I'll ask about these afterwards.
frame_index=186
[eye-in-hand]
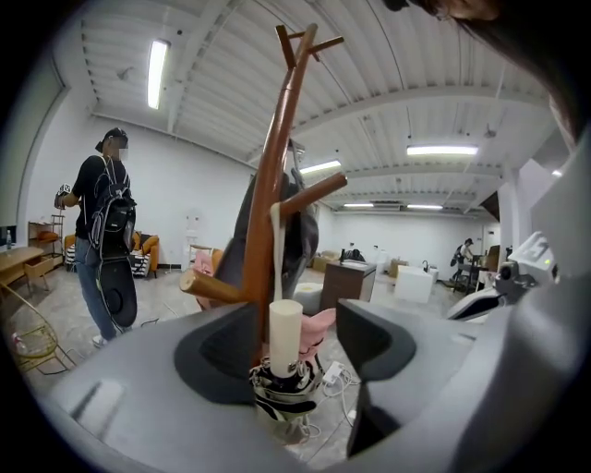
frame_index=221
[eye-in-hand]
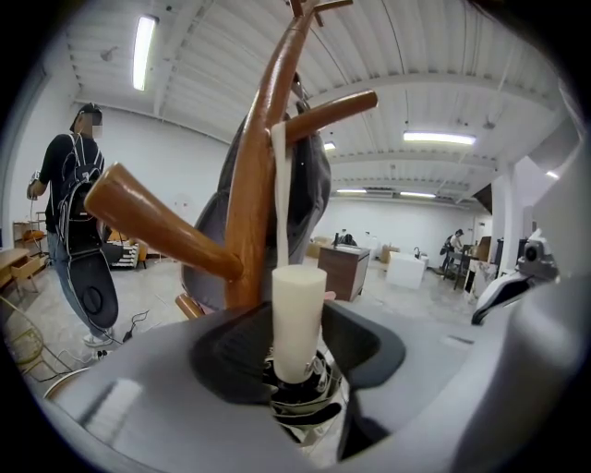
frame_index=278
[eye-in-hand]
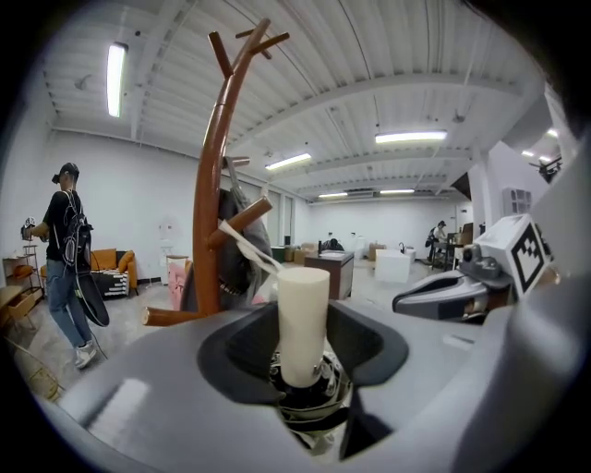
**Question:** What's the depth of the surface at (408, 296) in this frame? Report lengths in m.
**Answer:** Approx. 0.13 meters

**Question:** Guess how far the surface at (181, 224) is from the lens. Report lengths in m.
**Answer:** Approx. 2.33 meters

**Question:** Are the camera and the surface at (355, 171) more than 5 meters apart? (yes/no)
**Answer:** No

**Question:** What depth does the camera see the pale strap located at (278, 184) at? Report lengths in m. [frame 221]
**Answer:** Approx. 0.11 meters

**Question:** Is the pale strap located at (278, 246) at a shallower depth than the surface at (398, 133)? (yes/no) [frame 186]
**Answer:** Yes

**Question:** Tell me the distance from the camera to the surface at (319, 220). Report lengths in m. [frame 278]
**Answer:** Approx. 5.79 meters

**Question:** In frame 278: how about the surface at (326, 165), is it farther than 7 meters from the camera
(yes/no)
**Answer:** No

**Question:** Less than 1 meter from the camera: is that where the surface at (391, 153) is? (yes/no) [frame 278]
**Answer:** No

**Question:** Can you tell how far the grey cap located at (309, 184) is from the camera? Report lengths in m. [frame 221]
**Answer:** Approx. 0.11 meters

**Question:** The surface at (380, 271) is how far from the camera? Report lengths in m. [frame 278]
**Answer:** Approx. 2.91 meters

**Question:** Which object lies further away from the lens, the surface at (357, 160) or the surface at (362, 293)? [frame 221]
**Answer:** The surface at (357, 160)

